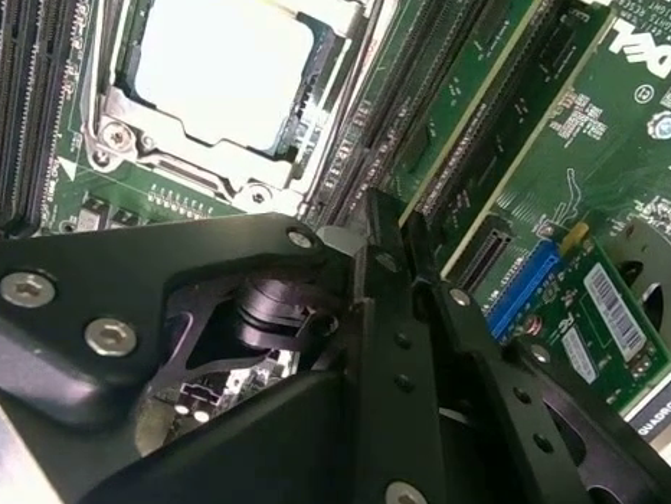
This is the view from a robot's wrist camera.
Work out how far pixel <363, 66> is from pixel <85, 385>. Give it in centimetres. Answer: about 12.0 cm
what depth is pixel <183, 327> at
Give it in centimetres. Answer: about 9.7 cm
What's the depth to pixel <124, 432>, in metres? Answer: about 0.070 m
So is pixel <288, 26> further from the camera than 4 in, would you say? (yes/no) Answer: yes
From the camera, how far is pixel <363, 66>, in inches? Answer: about 6.2 in
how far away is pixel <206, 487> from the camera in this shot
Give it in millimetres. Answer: about 63 mm
